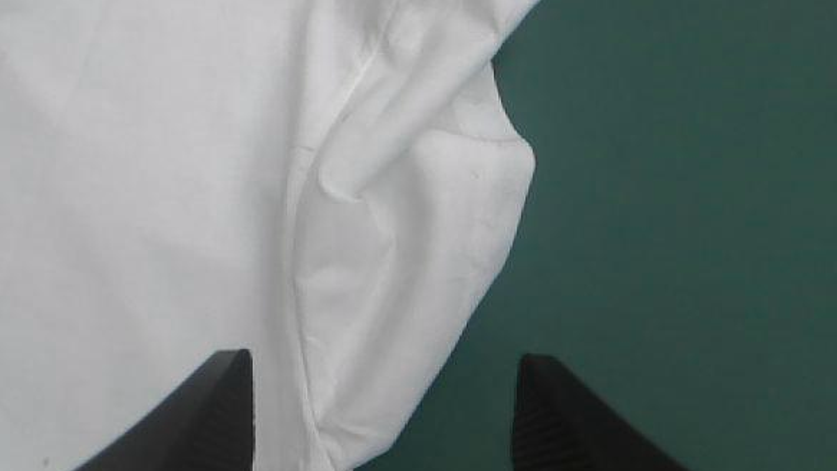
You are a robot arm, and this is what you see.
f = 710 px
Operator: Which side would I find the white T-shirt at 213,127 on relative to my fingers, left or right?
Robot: Left
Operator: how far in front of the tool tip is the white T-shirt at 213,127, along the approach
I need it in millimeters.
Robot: 192 millimeters
